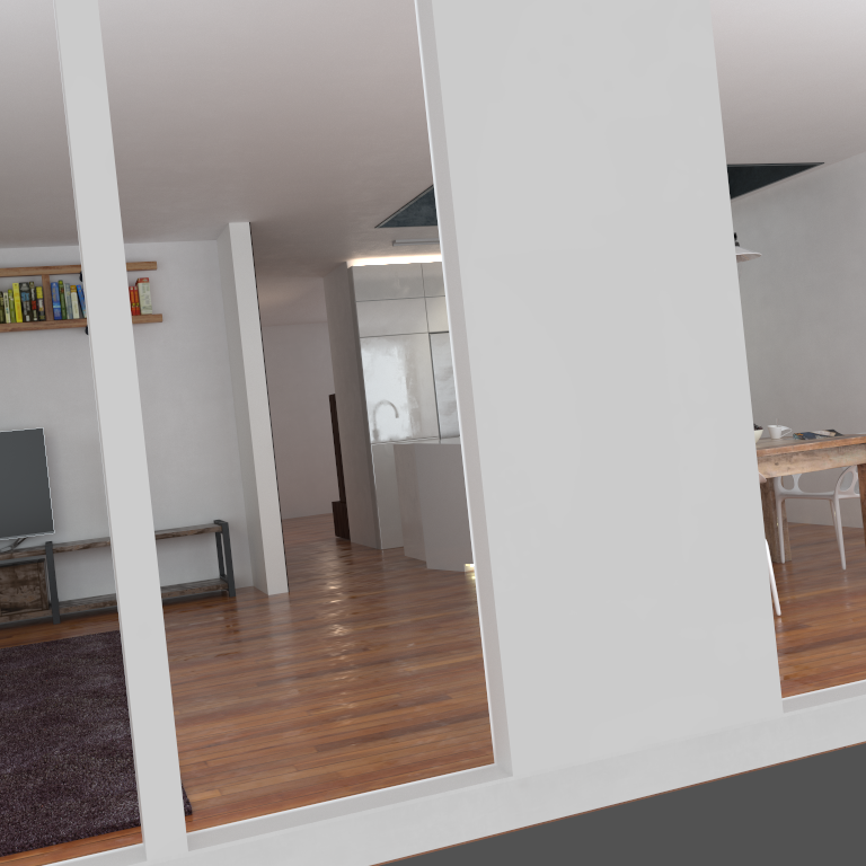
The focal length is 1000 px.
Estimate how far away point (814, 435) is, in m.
5.46
